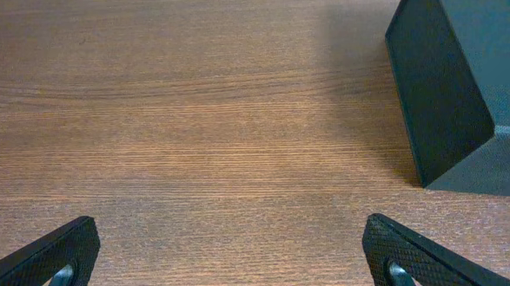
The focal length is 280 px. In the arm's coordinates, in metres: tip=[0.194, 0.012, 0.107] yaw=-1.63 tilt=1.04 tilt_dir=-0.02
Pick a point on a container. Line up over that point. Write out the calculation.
Container: at (449, 87)
Spot straight below the gripper: (242, 274)
Error right in the picture ≈ 0.147 m
Error up in the picture ≈ 0.109 m
Picture right, in the arm's axes = (cos(yaw), sin(yaw)) = (cos(-1.63), sin(-1.63)) = (-0.059, -0.998)
Picture up, in the arm's axes = (-sin(yaw), cos(yaw)) = (0.998, -0.059)
Move = error right × picture right + error up × picture up = 0.147 × (-0.059, -0.998) + 0.109 × (0.998, -0.059) = (0.100, -0.153) m
Target = tip + move = (0.194, 0.012) + (0.100, -0.153) = (0.294, -0.141) m
Distance to move = √(0.100² + (-0.153)²) = 0.183 m
Lined up before moving (within 0.02 m)? 0.183 ≥ 0.02, so no
